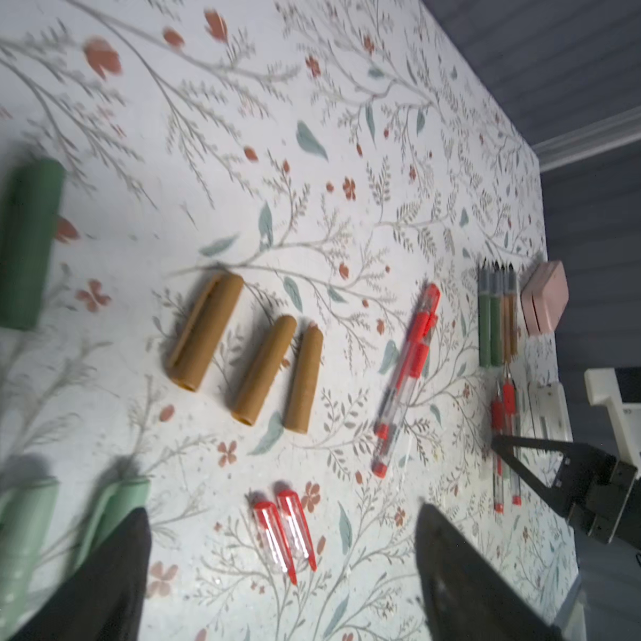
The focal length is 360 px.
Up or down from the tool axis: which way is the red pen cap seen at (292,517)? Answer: down
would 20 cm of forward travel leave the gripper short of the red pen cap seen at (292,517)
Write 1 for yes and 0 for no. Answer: 0
